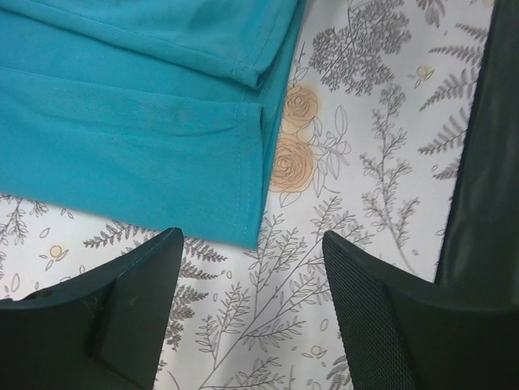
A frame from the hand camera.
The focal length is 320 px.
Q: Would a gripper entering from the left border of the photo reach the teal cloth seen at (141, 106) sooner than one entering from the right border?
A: yes
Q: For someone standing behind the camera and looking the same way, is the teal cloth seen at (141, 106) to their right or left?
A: left
